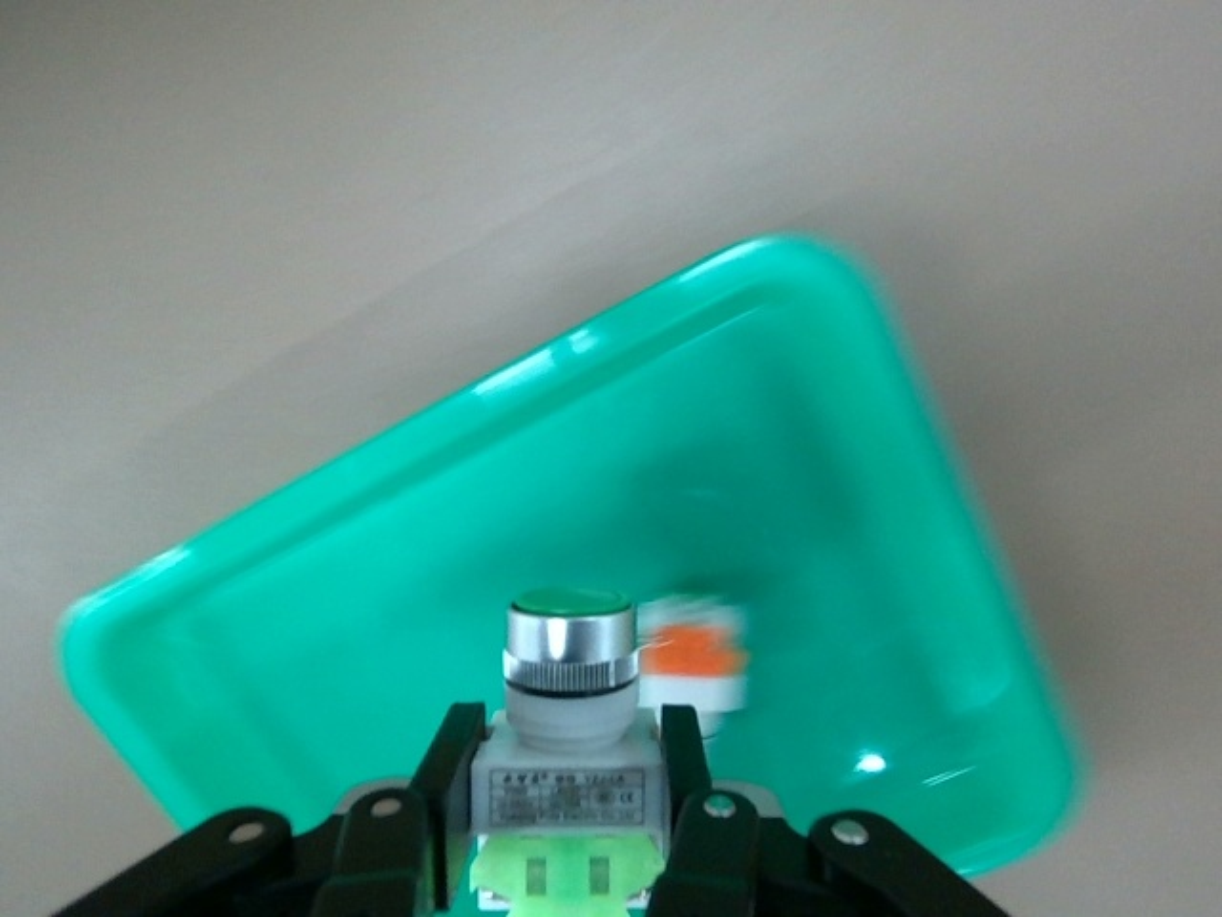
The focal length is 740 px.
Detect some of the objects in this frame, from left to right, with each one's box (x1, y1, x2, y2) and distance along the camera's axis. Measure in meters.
green plastic tray: [63, 239, 1075, 871]; 0.273 m
orange and white object: [638, 596, 748, 739]; 0.268 m

